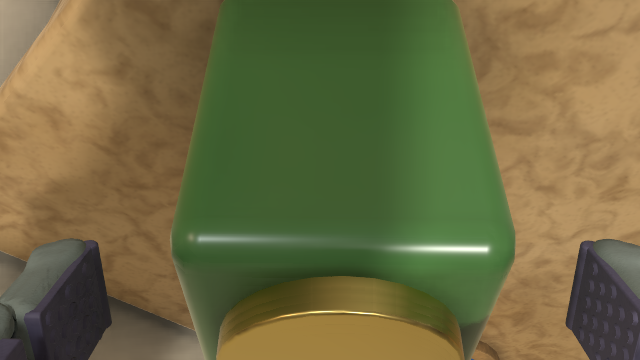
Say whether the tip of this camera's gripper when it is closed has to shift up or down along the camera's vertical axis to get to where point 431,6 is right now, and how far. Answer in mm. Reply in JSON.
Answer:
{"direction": "up", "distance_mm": 70}

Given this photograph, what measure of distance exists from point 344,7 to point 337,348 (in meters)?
0.09

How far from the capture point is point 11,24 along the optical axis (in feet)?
1.19

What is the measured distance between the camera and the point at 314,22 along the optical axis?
159mm

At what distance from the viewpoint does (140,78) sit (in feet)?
0.66

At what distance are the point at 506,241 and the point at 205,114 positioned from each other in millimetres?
71

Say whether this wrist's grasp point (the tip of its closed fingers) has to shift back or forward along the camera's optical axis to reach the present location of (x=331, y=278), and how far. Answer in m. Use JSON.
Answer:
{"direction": "back", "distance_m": 0.022}

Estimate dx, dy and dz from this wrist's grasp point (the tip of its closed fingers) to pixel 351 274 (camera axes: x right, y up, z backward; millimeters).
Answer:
(2, 5, 22)

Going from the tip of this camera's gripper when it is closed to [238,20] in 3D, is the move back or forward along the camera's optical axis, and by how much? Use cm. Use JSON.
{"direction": "forward", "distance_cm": 2.1}

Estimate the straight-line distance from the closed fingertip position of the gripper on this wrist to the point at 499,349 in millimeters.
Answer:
245

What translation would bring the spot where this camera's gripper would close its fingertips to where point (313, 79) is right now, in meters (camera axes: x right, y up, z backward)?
(-0.006, 0.047, -0.005)

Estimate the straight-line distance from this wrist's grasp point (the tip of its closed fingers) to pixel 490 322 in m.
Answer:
0.21

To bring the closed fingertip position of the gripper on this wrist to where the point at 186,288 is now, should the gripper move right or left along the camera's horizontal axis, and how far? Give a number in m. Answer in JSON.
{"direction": "left", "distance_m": 0.032}

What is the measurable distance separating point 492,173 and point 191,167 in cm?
6.3

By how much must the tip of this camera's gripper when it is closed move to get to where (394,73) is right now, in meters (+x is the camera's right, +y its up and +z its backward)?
(0.014, 0.049, -0.007)

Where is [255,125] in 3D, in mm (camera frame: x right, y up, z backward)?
(-14, 12, -132)

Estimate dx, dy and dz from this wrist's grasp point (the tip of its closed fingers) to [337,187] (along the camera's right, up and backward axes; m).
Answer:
(0.000, 0.021, 0.017)

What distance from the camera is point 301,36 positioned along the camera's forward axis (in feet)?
0.51

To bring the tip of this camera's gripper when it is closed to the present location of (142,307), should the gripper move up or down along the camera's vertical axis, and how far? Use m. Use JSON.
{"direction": "down", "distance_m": 0.044}

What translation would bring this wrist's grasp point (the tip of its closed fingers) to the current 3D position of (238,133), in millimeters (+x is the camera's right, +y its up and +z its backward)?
(-22, 33, 7)
